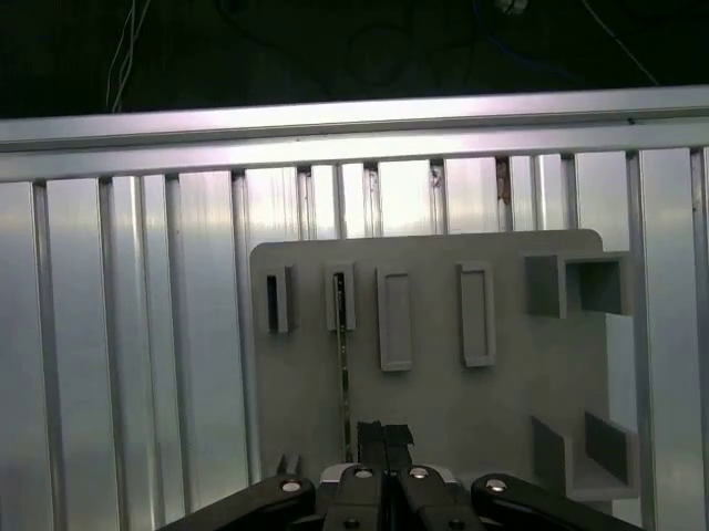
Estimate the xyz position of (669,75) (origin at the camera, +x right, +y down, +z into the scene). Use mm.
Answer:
(805, -499, 1102)

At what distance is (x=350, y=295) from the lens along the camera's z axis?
234 millimetres

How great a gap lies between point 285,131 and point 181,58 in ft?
3.32

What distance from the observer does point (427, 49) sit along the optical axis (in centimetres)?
108.5

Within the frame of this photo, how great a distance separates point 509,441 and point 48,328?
11.21 inches

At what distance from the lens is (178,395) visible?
26.5 centimetres

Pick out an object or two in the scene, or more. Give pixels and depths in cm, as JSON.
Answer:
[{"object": "grey holder tray", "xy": [443, 409], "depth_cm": 25.7}]

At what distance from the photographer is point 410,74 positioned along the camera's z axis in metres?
1.08

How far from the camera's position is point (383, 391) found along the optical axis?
0.26 m

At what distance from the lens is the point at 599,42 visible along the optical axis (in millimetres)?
1098

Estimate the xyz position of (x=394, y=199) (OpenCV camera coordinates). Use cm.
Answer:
(2.5, -4.3, 26.3)

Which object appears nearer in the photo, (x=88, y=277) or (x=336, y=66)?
(x=88, y=277)

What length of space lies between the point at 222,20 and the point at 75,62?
1.259 ft

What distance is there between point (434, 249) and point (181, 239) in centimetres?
15.2

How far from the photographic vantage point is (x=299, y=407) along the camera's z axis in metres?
0.26

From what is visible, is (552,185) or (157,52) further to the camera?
(157,52)

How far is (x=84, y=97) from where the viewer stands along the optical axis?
1.09 m
